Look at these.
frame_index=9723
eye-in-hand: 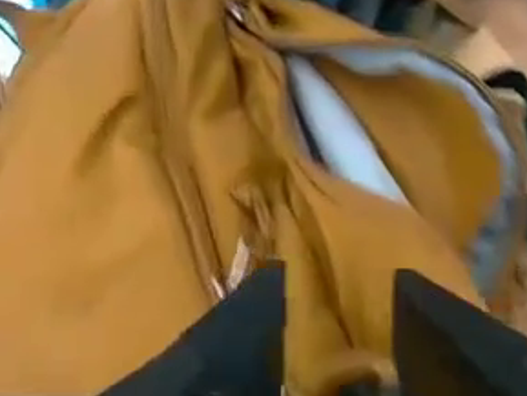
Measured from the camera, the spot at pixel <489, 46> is 35.5 cm away.
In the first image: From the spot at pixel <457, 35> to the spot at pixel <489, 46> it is 2.4 cm.
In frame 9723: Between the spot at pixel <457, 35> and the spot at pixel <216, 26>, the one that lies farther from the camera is the spot at pixel <457, 35>.
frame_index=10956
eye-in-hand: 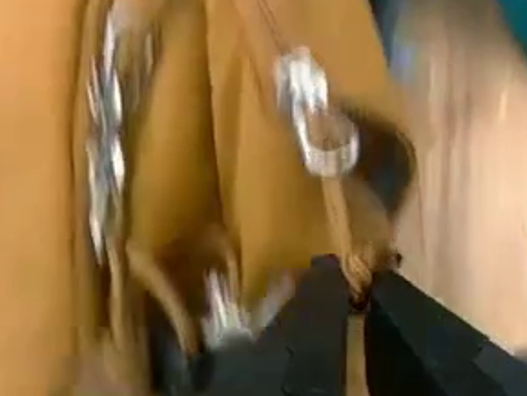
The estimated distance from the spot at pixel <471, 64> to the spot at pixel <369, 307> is 22.3 cm.
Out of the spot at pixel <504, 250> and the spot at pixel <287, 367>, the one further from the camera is the spot at pixel <504, 250>.
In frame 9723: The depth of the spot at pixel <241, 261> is 21.5 cm.
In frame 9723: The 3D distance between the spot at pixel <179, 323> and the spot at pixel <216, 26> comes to 12.8 cm.
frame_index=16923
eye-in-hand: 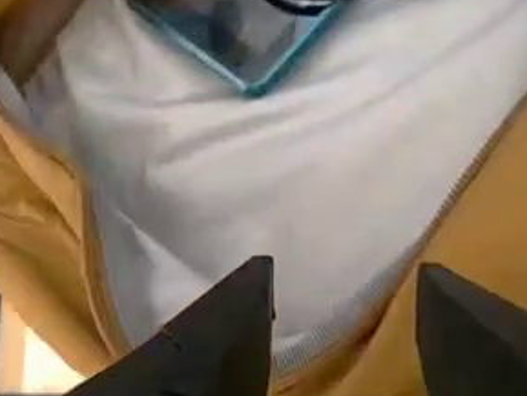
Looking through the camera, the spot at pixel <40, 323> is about 23.7 cm away.
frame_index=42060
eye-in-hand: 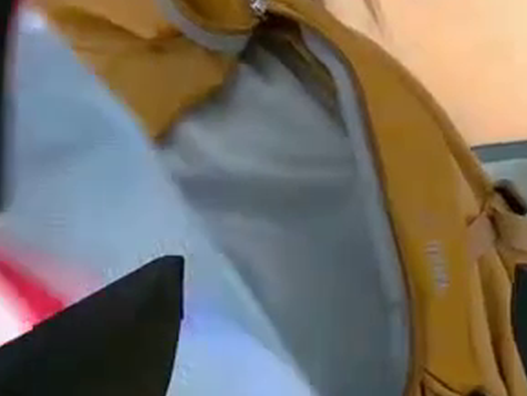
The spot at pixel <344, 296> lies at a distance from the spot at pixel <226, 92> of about 15.7 cm.
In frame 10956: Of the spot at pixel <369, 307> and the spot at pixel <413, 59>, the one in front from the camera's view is the spot at pixel <369, 307>.
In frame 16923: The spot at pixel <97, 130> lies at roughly 29.8 cm from the camera.
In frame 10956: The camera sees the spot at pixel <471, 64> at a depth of 27.5 cm.
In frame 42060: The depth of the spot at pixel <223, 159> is 38.7 cm.
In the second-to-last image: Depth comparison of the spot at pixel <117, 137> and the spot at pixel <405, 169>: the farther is the spot at pixel <117, 137>.
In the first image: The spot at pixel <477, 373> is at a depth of 6.7 cm.
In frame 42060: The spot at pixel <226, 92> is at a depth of 39.7 cm.
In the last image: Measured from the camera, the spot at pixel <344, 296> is 34.0 cm away.
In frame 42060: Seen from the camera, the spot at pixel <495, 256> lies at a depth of 29.1 cm.
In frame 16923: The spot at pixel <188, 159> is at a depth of 26.3 cm.
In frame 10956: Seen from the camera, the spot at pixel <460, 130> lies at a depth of 26.5 cm.
